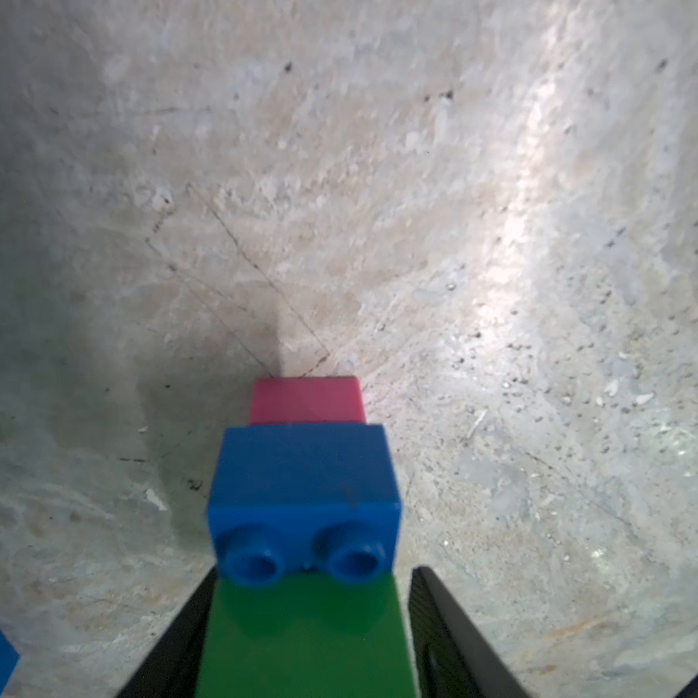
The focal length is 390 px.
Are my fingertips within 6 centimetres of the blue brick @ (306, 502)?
yes
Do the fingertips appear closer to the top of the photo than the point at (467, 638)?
yes
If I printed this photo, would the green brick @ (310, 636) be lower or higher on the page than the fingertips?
lower
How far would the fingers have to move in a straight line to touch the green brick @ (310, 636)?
3.0 centimetres
